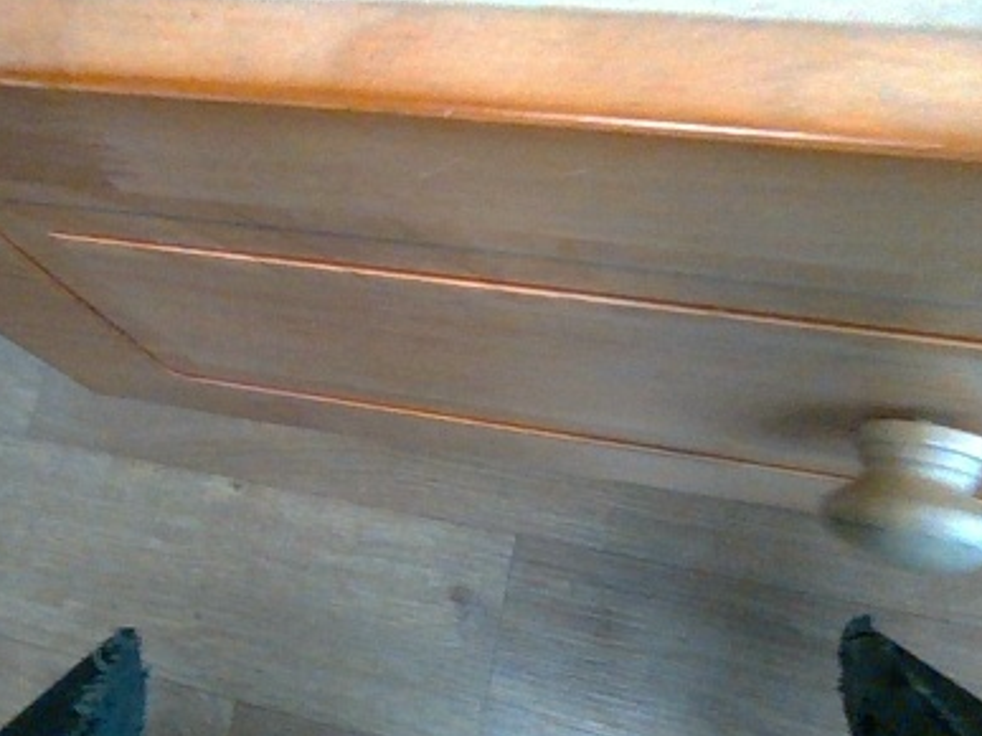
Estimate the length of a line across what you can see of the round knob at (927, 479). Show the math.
Physical size ≈ 2.1 cm
Edges: (905, 564), (942, 425)
Size in pixels = √((942 - 905)² + (564 - 425)²) = 144 px
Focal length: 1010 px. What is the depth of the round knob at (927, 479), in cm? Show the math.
Depth = focal length · physical size / size in pixels = 1010 · 2.1 / 144 = 14.7 cm
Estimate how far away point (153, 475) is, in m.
0.565
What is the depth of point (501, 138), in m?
0.105
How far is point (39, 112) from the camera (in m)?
0.125
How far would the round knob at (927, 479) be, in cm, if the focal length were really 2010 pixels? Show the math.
Depth = focal length · physical size / size in pixels = 2010 · 2.1 / 144 = 29.3 cm
